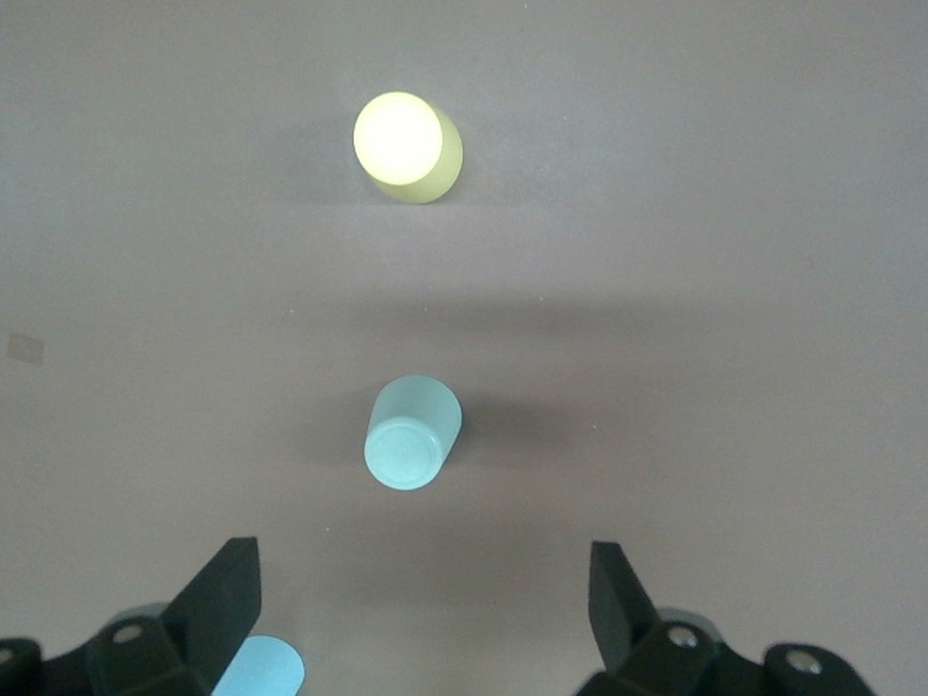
measured depth of the yellow cup: 354 mm.
pre-approach fingertip alignment for the yellow cup: 25 mm to the left and 165 mm up.
